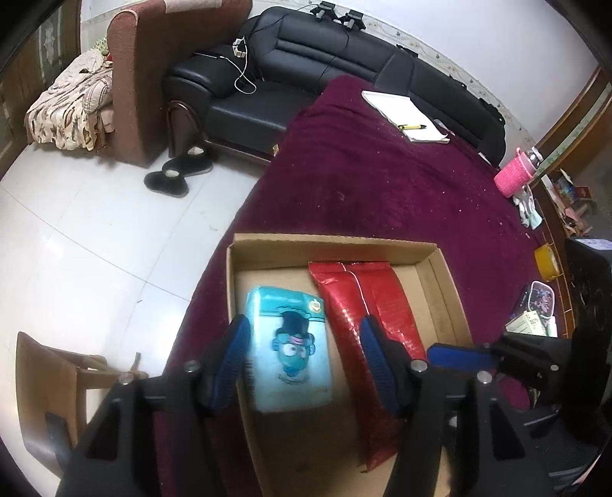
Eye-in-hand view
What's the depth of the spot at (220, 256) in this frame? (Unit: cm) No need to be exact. 18
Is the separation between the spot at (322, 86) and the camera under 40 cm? No.
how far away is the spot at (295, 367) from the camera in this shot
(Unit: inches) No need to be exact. 5
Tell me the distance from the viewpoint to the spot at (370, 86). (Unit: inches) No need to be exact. 19
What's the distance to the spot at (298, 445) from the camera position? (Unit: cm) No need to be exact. 13
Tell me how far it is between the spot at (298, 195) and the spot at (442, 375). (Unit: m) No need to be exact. 0.20
